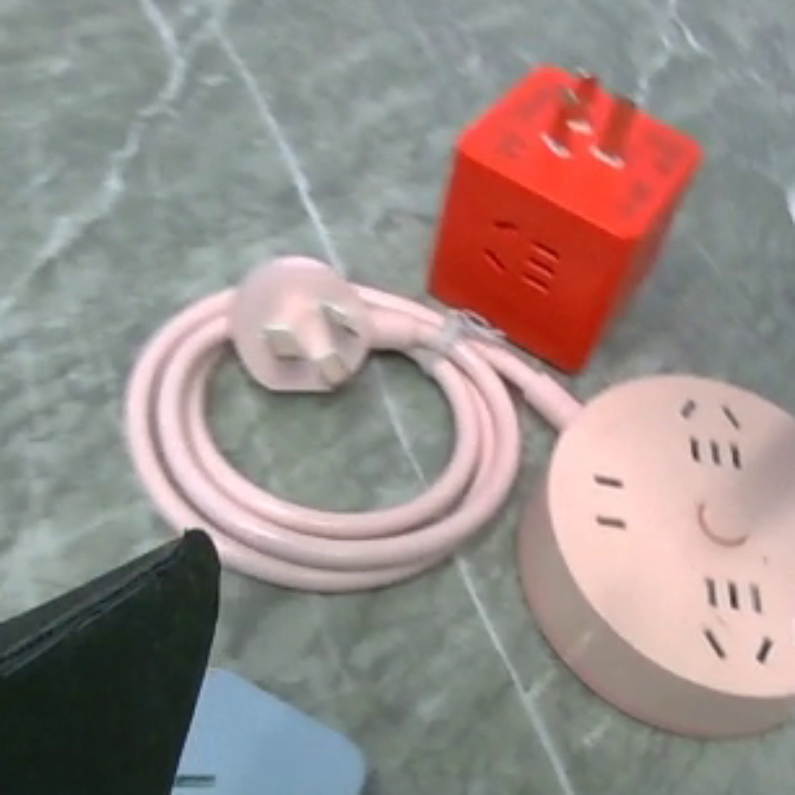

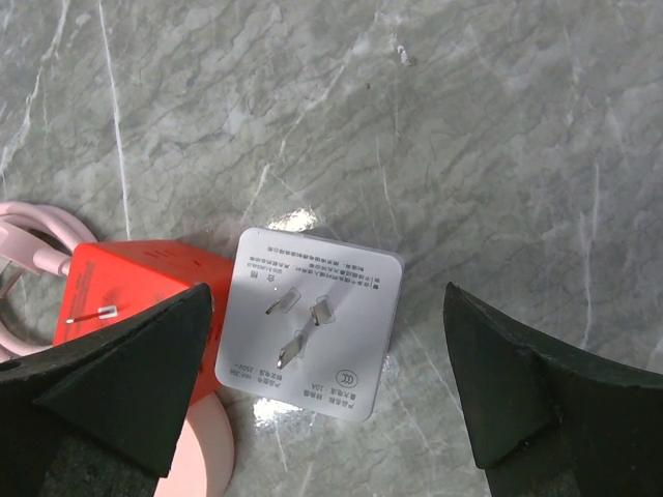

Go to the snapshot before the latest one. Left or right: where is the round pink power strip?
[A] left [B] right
B
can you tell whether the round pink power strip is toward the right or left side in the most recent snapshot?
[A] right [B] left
B
